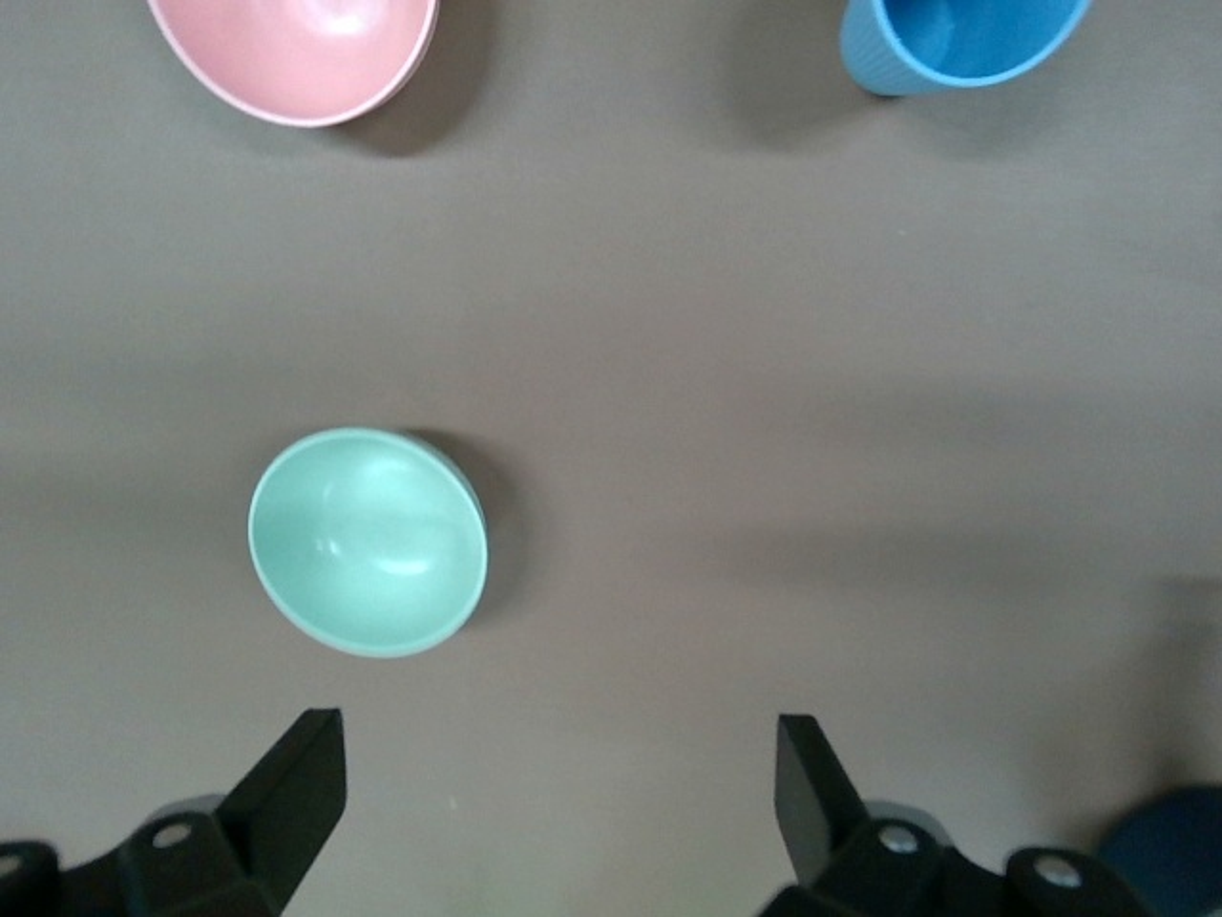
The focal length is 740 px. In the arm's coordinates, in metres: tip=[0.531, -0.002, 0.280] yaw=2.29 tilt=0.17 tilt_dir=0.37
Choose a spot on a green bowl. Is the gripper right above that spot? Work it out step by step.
Green bowl: at (367, 543)
Where the gripper would land: (619, 431)
Gap right in the picture ≈ -0.158 m
Gap up in the picture ≈ -0.070 m
Picture right, in the arm's axes = (cos(yaw), sin(yaw)) = (cos(2.29), sin(2.29)) = (-0.659, 0.752)
Picture up, in the arm's axes = (-sin(yaw), cos(yaw)) = (-0.752, -0.659)
Move = gap right · picture right + gap up · picture up = -0.158 · (-0.659, 0.752) + (-0.070) · (-0.752, -0.659) = (0.157, -0.073) m
New position = tip + move = (0.531, -0.002) + (0.157, -0.073) = (0.688, -0.075) m
Distance to move = √(0.157² + (-0.073)²) = 0.173 m
Lined up (within 0.02 m)? 0.173 ≥ 0.02, so no
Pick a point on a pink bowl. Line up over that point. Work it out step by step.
Pink bowl: at (296, 56)
Where the gripper would land: (619, 431)
Gap right in the picture ≈ -0.161 m
Gap up in the picture ≈ 0.202 m
Picture right, in the arm's axes = (cos(yaw), sin(yaw)) = (cos(2.29), sin(2.29)) = (-0.659, 0.752)
Picture up, in the arm's axes = (-sin(yaw), cos(yaw)) = (-0.752, -0.659)
Move = gap right · picture right + gap up · picture up = -0.161 · (-0.659, 0.752) + 0.202 · (-0.752, -0.659) = (-0.046, -0.254) m
New position = tip + move = (0.531, -0.002) + (-0.046, -0.254) = (0.485, -0.256) m
Distance to move = √((-0.046)² + (-0.254)²) = 0.258 m
Already lined up (within 0.02 m)? 0.258 ≥ 0.02, so no
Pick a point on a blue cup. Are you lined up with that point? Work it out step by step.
Blue cup: at (959, 44)
Where the gripper would land: (619, 431)
Gap right in the picture ≈ 0.168 m
Gap up in the picture ≈ 0.197 m
Picture right, in the arm's axes = (cos(yaw), sin(yaw)) = (cos(2.29), sin(2.29)) = (-0.659, 0.752)
Picture up, in the arm's axes = (-sin(yaw), cos(yaw)) = (-0.752, -0.659)
Move = gap right · picture right + gap up · picture up = 0.168 · (-0.659, 0.752) + 0.197 · (-0.752, -0.659) = (-0.259, -0.003) m
New position = tip + move = (0.531, -0.002) + (-0.259, -0.003) = (0.272, -0.005) m
Distance to move = √((-0.259)² + (-0.003)²) = 0.259 m
Lined up (within 0.02 m)? 0.259 ≥ 0.02, so no
